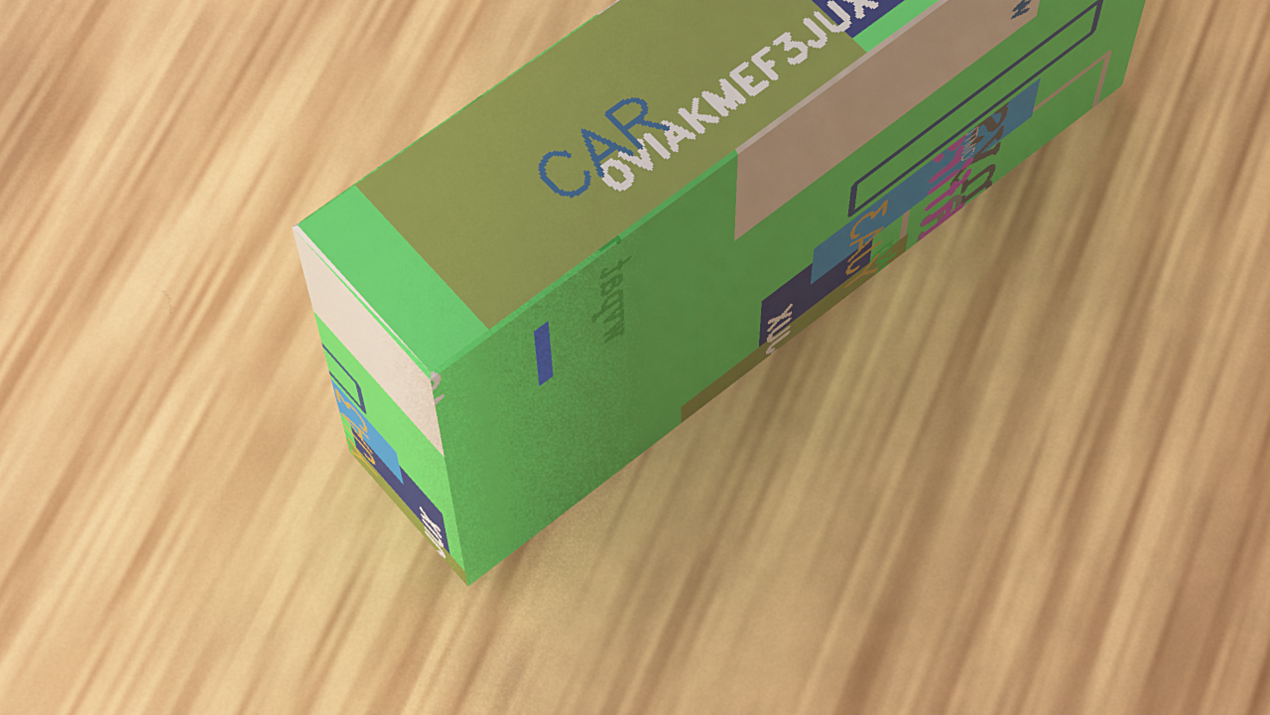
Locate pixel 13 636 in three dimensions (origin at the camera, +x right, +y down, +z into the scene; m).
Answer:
(-0.129, 0.058, 0.541)

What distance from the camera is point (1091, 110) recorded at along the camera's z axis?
0.597 m

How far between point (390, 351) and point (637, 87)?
68mm

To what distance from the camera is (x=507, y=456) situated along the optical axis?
1.668ft

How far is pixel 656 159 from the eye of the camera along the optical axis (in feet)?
1.572

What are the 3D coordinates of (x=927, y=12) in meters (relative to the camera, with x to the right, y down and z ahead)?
(0.055, -0.065, 0.494)

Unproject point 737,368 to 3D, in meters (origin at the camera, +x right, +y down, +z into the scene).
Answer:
(0.022, 0.002, 0.560)

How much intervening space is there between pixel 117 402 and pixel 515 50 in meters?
0.124

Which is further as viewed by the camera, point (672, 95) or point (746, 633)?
point (746, 633)

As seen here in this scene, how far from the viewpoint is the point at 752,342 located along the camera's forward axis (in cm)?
55.5

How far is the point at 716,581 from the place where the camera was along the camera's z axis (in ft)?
1.787

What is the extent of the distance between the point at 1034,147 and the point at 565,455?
13.8 centimetres

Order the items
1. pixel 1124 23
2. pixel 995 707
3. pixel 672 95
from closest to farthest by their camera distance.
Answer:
pixel 672 95
pixel 995 707
pixel 1124 23

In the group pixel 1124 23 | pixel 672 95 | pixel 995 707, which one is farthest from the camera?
pixel 1124 23

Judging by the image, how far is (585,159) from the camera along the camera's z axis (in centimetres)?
47.9

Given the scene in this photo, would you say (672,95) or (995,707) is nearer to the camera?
(672,95)

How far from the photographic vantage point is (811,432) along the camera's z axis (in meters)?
0.560

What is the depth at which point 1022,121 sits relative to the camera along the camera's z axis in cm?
57.1

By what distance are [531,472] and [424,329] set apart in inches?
2.65

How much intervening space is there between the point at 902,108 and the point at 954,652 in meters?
0.112

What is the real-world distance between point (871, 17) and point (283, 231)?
0.158m

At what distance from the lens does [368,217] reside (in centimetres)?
47.4
